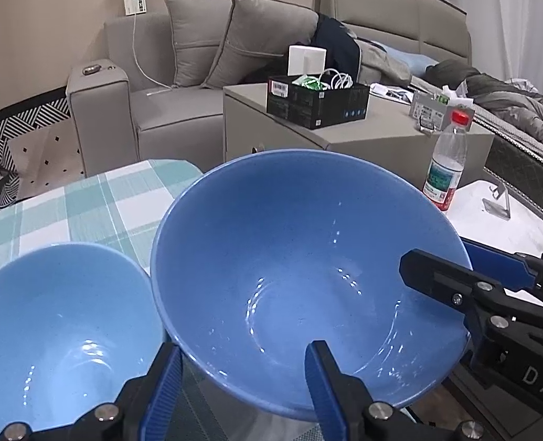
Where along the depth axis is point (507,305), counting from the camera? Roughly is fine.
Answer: Point (507,305) sits about 9 centimeters away.
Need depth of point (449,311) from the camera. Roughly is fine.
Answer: Close to 14 centimeters.
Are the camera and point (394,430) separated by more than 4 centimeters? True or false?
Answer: true
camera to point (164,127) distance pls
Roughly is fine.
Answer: Somewhere near 95 centimeters.
